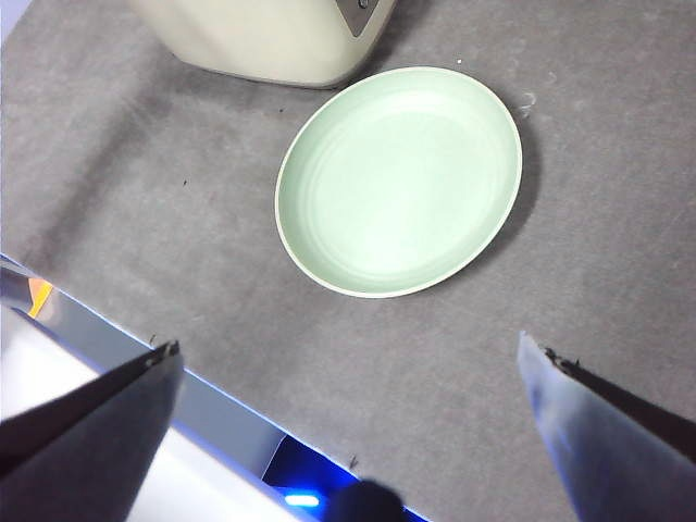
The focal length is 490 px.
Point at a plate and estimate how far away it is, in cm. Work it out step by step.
Position in the image: (399, 179)
Edge pixels: (288, 255), (507, 109)
Apparent size = √((507 - 288)² + (255 - 109)²) = 263 px
Real size ≈ 19.7 cm
Distance = focal length × real size / apparent size = 490 × 19.7 / 263 = 36.7 cm
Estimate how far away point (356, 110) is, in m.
0.42
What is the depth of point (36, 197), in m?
0.57
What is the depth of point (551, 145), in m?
0.36
